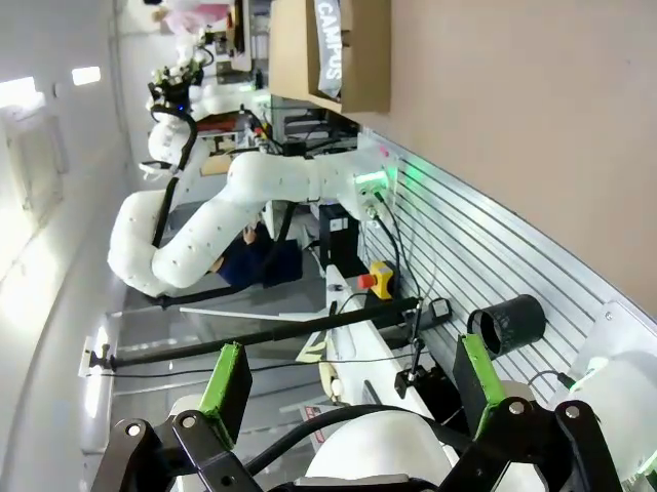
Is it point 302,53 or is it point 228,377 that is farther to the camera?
point 302,53

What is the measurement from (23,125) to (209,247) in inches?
95.87

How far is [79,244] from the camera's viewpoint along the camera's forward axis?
2.936 meters

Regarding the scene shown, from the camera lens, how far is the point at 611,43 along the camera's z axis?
0.199m

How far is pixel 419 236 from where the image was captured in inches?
32.84

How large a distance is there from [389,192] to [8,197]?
2.394 m

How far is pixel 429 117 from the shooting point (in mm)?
482

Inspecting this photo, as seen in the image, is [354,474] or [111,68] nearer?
[354,474]

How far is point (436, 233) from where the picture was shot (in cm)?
77.0

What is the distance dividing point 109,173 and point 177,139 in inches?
152.65

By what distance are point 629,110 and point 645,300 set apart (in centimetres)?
15.0

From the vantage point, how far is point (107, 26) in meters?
3.759

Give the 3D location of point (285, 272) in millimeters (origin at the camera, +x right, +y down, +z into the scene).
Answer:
(-357, 158, 3116)

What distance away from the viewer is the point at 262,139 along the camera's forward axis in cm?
239.6

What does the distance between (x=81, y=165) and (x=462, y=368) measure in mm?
4057

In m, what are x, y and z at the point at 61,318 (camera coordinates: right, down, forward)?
(-2.080, 0.506, 2.362)

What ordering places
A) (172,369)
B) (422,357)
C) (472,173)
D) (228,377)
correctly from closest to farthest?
(228,377) < (472,173) < (422,357) < (172,369)

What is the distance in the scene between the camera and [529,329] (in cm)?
49.9

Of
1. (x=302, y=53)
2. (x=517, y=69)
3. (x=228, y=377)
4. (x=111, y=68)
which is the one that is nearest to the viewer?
(x=228, y=377)

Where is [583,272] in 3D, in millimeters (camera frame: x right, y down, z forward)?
(339, 25, 418)

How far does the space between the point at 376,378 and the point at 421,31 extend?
0.811 metres

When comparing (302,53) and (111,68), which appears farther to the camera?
(111,68)

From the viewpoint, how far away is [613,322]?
1.197 feet
